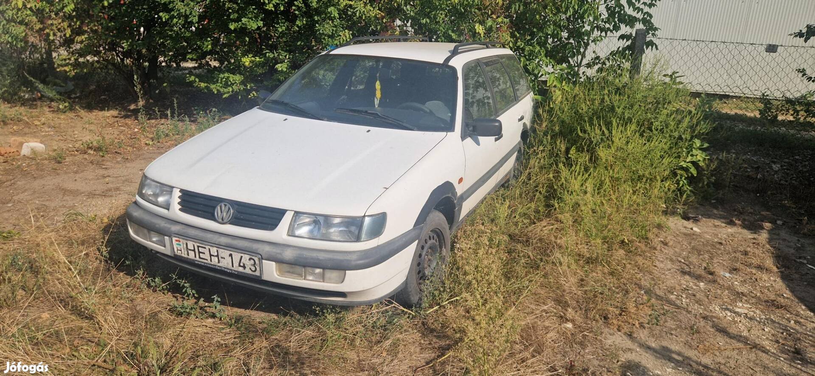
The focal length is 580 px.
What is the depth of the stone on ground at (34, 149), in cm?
659.4
